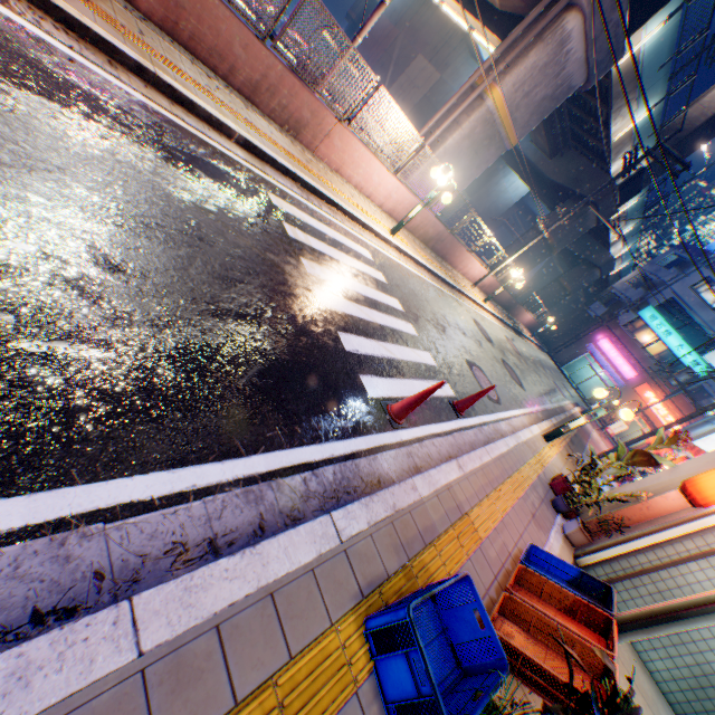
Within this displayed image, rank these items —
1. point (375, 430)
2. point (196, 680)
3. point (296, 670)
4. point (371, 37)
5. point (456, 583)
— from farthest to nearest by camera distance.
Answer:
point (371, 37), point (375, 430), point (456, 583), point (296, 670), point (196, 680)

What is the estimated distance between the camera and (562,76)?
12617 mm

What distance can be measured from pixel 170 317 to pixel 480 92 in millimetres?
14052

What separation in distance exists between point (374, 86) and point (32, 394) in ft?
31.1

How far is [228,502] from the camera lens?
2.37 meters

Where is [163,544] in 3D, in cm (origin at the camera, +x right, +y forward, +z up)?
(-106, 195, -102)

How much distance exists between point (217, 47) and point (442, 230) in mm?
10057

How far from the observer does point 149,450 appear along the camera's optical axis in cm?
220

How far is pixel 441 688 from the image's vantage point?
2471mm

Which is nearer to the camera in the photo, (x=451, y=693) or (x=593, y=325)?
(x=451, y=693)

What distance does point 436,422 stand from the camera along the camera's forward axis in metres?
5.70

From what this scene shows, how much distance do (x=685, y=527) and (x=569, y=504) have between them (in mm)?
1828

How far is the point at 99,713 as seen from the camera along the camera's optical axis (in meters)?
1.31

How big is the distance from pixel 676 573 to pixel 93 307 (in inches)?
325

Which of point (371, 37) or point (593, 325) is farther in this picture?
point (593, 325)

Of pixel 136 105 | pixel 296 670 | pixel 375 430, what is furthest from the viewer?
pixel 136 105

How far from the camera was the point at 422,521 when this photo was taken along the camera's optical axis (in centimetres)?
350

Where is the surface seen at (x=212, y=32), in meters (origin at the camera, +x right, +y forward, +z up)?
(-2.60, 6.41, 5.82)

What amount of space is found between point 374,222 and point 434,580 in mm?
9176

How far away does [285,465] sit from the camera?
9.59 feet

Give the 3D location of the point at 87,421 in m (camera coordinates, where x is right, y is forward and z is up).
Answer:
(-1.54, 2.04, -0.37)

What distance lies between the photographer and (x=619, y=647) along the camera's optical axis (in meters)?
5.32

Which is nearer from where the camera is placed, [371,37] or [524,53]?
[524,53]
